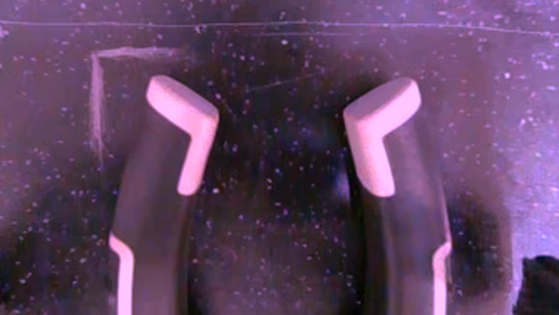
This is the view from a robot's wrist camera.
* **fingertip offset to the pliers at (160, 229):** 1.3 cm left, 1.9 cm up, 0.5 cm back.
